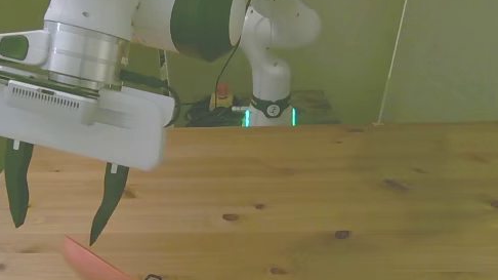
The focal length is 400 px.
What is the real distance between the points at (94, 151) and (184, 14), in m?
0.168
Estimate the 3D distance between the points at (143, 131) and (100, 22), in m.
0.110
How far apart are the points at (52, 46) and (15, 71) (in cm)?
5.3
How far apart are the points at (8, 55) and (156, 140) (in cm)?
16.3
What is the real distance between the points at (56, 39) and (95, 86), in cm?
5.6
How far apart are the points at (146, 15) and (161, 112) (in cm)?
11.3
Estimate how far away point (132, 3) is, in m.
0.391
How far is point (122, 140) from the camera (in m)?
0.402
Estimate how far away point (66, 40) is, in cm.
36.5
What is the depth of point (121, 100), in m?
0.395
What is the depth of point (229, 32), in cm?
42.1
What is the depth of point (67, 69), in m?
0.369
